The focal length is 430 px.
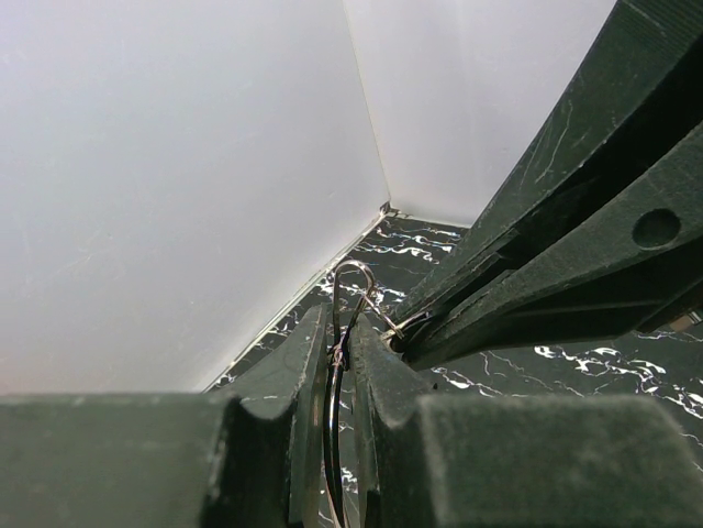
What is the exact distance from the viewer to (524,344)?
0.141 metres

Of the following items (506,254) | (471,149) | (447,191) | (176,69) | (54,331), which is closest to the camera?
(506,254)

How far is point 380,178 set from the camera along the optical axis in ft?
3.323

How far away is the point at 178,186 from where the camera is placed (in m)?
0.663

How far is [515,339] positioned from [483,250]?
36 millimetres

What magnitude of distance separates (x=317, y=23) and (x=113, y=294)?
22.95 inches

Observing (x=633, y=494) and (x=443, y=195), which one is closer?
(x=633, y=494)

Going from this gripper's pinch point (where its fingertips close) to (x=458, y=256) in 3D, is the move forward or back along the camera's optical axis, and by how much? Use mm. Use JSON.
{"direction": "back", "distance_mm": 22}

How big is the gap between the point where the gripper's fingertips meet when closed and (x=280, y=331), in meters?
0.654

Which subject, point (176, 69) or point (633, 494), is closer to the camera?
point (633, 494)

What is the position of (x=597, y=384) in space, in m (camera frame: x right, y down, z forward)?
(0.315, 0.146, 0.530)

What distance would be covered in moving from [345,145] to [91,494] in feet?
3.005

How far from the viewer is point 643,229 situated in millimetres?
98

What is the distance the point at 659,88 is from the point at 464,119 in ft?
2.432

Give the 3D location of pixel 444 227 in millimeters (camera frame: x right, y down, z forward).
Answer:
(210, -83, 896)

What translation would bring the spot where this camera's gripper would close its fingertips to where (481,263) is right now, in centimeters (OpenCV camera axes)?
(4.1, -2.0, -2.6)

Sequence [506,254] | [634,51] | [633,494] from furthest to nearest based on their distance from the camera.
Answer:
[506,254]
[634,51]
[633,494]

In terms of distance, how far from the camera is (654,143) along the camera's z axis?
0.346ft

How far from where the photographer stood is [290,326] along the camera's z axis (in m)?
0.789

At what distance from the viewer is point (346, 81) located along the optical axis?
0.863m

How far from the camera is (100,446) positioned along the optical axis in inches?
1.22

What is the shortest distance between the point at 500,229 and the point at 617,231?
0.028 meters

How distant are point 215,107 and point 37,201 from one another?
0.949ft

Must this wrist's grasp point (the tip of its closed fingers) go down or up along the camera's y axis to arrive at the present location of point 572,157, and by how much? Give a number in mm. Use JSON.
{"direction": "up", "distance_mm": 46}

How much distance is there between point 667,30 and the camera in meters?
0.091

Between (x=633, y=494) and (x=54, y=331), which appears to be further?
(x=54, y=331)

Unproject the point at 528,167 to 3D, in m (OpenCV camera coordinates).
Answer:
(0.050, -0.027, 0.116)
